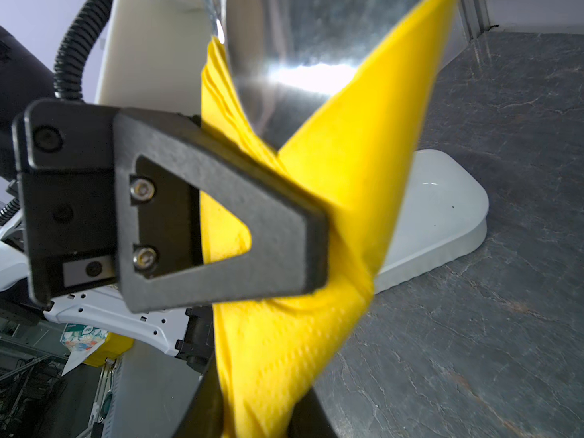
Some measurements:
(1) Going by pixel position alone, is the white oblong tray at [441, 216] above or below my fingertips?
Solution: above
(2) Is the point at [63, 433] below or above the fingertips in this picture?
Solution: below
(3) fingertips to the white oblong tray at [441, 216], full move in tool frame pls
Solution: 28.9 cm right; 11.0 cm down; 29.1 cm forward
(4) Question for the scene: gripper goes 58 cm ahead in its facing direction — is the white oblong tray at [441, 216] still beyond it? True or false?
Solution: false
